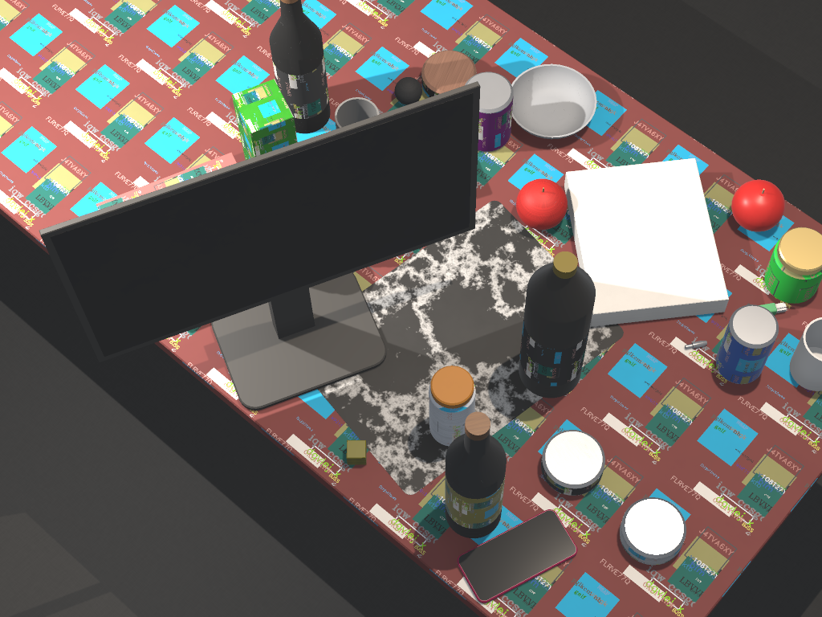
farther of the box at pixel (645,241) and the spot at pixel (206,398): the spot at pixel (206,398)
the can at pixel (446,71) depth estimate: 2.35 m
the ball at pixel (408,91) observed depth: 2.33 m
